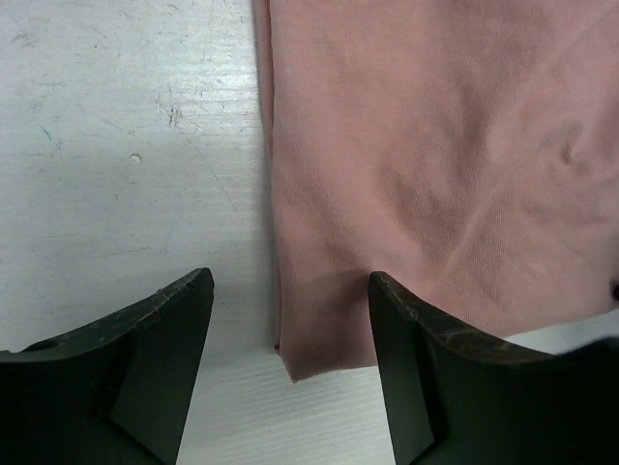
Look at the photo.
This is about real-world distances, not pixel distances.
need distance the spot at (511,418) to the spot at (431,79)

13.2 centimetres.

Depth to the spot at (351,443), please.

19.1 centimetres.

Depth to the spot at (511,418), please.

5.3 centimetres.

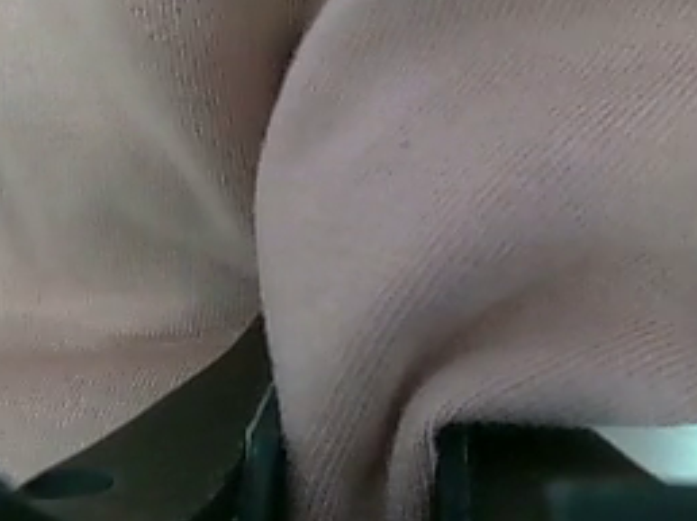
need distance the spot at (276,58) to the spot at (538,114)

5.4 centimetres.

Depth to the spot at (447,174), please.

10.0 centimetres.

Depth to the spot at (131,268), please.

16.2 centimetres.

